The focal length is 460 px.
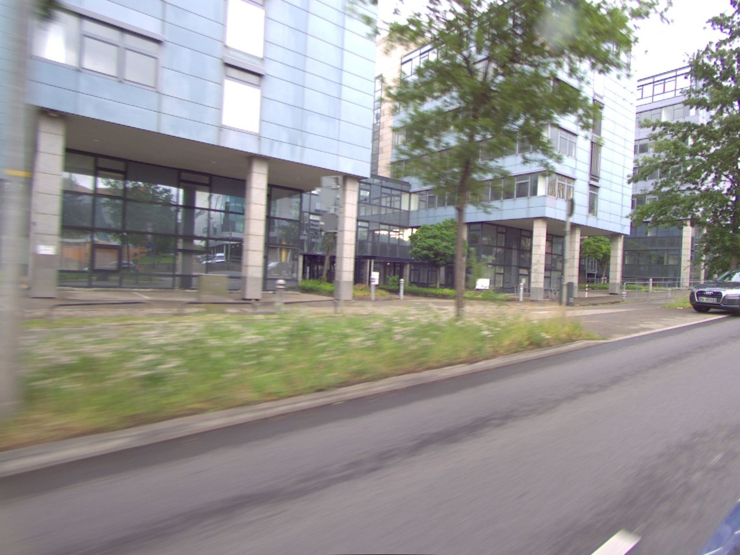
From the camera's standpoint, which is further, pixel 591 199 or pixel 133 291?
pixel 591 199

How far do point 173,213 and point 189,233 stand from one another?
1239 millimetres

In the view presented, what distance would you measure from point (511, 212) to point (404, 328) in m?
30.9

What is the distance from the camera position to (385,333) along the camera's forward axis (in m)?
6.71

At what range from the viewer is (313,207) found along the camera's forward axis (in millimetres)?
38975

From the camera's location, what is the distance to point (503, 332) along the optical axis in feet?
26.8

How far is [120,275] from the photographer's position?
2266 cm

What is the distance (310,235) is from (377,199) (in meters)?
7.85

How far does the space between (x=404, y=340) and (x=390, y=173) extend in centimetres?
361

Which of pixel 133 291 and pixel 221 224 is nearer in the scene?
pixel 133 291

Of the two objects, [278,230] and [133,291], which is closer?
[133,291]

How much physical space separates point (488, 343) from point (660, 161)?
19.8 metres

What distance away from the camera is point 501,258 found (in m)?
40.1

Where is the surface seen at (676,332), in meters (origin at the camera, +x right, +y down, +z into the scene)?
(7.39, 1.28, 10.82)

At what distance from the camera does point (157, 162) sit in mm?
23209

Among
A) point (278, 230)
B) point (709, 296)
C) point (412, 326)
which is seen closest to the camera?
point (412, 326)

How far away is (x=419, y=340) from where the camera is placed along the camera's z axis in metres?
6.94

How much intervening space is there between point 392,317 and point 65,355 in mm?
4540

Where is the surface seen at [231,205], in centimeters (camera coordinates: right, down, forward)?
(-770, -386, 2578)

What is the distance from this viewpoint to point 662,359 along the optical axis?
7.60m

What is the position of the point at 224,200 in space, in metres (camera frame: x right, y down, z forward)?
(-7.98, -4.10, 25.53)

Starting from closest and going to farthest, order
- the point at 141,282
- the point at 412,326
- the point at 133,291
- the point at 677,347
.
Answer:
1. the point at 412,326
2. the point at 677,347
3. the point at 133,291
4. the point at 141,282

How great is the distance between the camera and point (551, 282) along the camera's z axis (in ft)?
147
